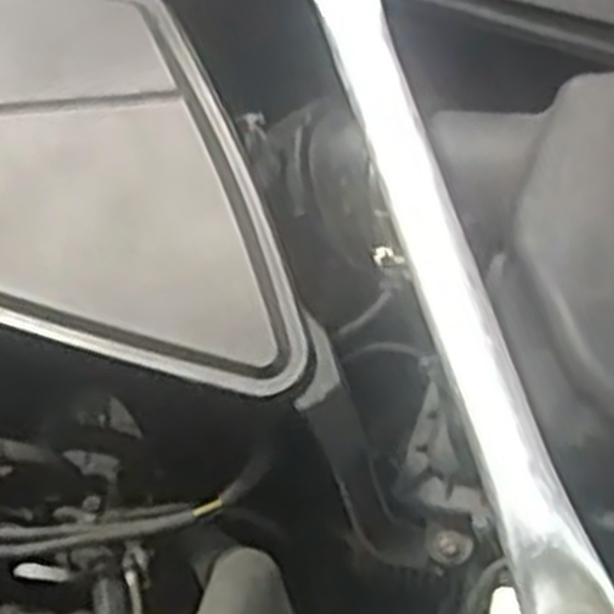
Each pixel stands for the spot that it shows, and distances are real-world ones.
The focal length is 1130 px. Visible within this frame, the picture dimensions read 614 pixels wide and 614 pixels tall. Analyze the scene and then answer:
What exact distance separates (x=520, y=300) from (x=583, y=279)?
0.040 metres

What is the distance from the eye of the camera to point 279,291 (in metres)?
0.537

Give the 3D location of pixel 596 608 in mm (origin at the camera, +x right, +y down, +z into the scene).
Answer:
(115, 121, 438)

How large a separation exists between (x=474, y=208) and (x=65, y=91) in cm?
20.7

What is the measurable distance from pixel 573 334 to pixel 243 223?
173 mm

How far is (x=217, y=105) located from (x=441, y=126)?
0.373 feet

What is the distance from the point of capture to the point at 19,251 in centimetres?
55.2

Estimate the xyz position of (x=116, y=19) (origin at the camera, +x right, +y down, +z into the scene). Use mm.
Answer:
(-93, -143, 591)

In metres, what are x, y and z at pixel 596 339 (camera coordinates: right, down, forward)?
(0.122, 0.014, 0.469)

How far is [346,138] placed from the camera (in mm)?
618

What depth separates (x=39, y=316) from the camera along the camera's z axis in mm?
539

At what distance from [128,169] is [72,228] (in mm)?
39

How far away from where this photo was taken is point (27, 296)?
0.546 m

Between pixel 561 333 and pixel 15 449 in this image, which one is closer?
pixel 561 333

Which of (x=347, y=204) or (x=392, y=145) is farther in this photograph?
(x=347, y=204)

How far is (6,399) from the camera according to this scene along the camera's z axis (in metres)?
0.977

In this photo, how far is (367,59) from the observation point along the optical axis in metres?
0.567

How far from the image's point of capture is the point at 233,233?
0.557 metres

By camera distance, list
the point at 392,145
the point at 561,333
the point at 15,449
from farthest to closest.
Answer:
the point at 15,449 > the point at 392,145 > the point at 561,333

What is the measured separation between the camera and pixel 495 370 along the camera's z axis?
476mm

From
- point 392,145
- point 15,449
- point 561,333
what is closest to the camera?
point 561,333

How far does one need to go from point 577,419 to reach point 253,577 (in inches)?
6.29
